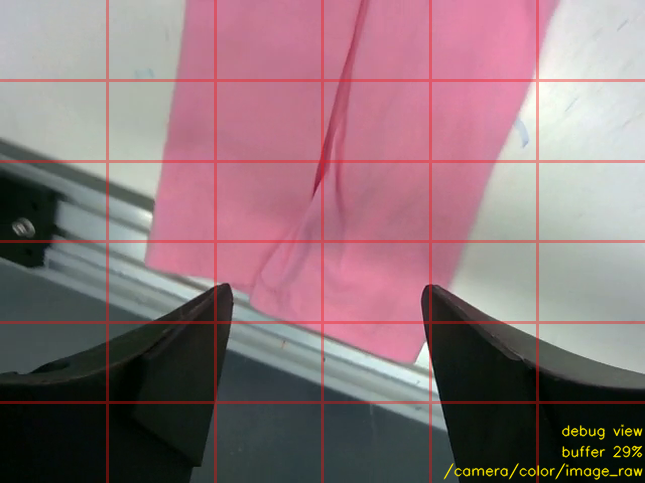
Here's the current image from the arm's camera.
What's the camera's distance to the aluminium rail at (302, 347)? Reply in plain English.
The camera sees the aluminium rail at (302, 347) at a depth of 320 mm.
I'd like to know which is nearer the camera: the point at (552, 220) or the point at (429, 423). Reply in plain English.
Comparing how far the point at (552, 220) and the point at (429, 423) are from the camera, the nearer is the point at (552, 220).
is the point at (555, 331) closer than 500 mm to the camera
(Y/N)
Y
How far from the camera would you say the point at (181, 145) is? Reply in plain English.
From the lens, the point at (181, 145) is about 284 mm away.
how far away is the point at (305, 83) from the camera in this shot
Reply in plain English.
In camera coordinates, the point at (305, 83) has a depth of 261 mm.
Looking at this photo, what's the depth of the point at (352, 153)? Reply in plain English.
The estimated depth of the point at (352, 153) from the camera is 267 mm.
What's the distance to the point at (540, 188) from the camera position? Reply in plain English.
From the lens, the point at (540, 188) is about 264 mm away.
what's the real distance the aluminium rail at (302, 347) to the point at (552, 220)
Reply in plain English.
A string stretched from the aluminium rail at (302, 347) to the point at (552, 220) would measure 207 mm.
